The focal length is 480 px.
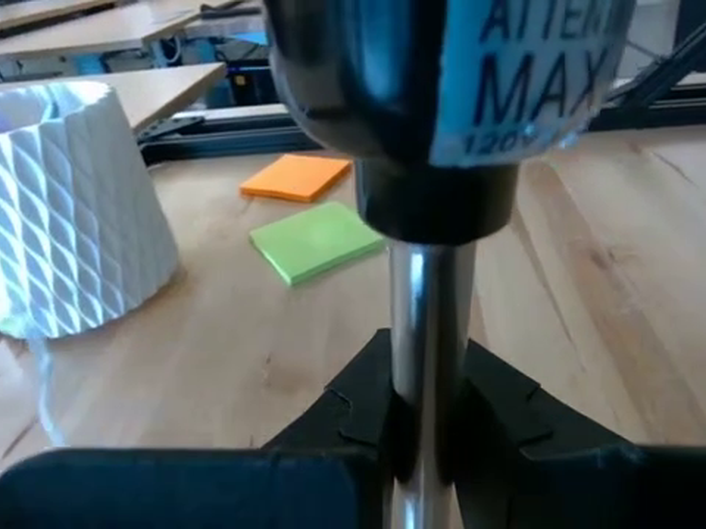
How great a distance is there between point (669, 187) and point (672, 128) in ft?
0.413

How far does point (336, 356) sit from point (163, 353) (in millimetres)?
99

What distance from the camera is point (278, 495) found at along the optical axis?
1.39 inches

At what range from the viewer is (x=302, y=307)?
0.290 metres

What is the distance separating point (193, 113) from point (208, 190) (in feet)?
0.536

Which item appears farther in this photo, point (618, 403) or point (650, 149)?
point (650, 149)

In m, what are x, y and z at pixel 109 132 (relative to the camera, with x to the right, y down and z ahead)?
(-0.135, -0.073, 0.272)

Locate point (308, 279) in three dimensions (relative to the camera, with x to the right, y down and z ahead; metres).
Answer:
(-0.029, 0.010, 0.312)

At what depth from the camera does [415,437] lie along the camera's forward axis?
7.4 centimetres

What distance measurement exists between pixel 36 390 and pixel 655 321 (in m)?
0.334

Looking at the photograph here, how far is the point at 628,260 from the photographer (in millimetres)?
288

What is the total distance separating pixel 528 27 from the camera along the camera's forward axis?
0.045 m

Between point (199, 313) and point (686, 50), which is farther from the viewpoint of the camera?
point (686, 50)

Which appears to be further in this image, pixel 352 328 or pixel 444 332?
pixel 352 328

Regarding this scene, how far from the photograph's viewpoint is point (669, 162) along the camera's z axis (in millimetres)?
382

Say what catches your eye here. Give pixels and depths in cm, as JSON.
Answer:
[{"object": "black socket", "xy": [443, 102], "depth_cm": 4.7}, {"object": "thin metal stem", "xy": [412, 338], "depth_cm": 6.8}]

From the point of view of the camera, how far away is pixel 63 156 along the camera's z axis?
0.816 feet

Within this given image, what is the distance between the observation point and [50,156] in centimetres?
24.4
